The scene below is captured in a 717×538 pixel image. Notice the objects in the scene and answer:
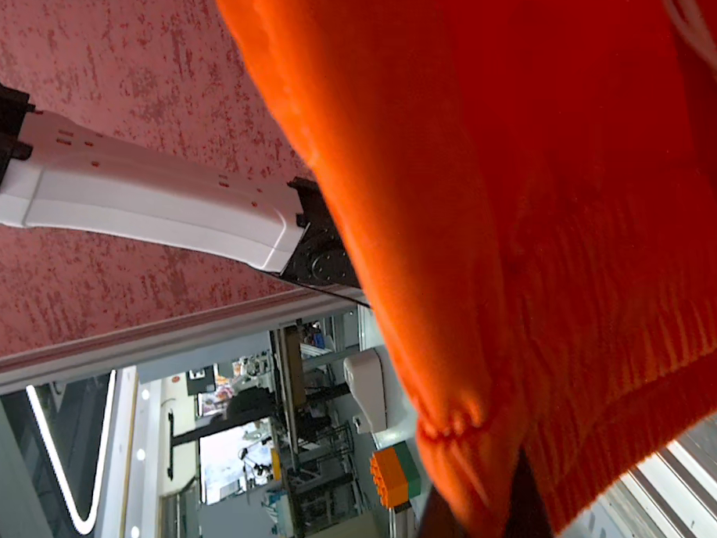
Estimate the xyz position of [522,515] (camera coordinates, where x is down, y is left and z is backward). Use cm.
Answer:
(3.3, -2.4, -7.9)

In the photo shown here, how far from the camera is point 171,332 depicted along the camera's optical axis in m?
0.885

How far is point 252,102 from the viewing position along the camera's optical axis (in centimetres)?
74.9

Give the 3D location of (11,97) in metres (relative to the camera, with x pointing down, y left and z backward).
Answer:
(-0.106, 0.214, -0.376)

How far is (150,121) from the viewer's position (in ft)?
2.400

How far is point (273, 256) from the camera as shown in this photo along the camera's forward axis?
45.3 cm

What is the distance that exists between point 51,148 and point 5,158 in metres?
0.025

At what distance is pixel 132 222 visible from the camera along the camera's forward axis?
405 millimetres

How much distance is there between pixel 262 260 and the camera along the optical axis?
1.492 feet

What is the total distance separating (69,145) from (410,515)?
685 millimetres

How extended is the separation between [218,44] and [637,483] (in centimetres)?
65.6

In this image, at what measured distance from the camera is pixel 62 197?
1.234ft

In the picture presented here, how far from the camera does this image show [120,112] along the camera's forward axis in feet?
2.357

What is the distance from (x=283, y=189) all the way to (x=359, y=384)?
503mm

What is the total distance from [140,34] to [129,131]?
0.385 feet

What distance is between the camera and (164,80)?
0.711 metres

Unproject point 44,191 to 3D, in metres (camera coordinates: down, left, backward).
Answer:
(-0.049, 0.186, -0.369)
